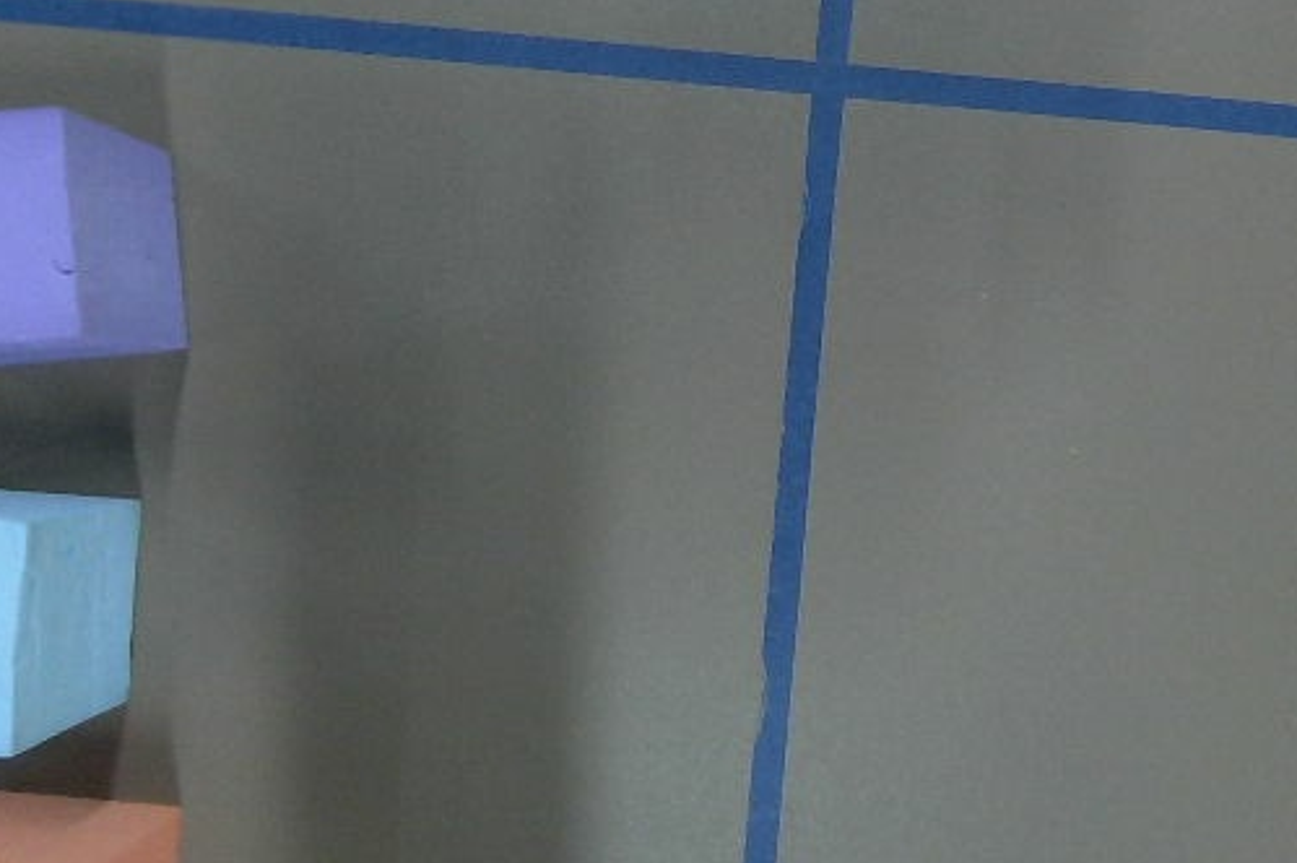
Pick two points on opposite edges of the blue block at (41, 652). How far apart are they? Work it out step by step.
Physical span ≈ 6.7 cm
Opposite edges: (41, 495), (41, 739)
Span in pixels = 739 - 495 = 244 px
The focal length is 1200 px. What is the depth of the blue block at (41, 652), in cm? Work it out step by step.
Distance from the camera = focal length · physical span / span in pixels = 1200 · 6.7 / 244 = 33.0 cm
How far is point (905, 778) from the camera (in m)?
0.373
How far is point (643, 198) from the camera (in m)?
0.370
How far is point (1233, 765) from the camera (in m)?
0.376
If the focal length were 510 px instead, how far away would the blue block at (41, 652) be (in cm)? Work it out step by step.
Distance from the camera = focal length · physical span / span in pixels = 510 · 6.7 / 244 = 14.0 cm
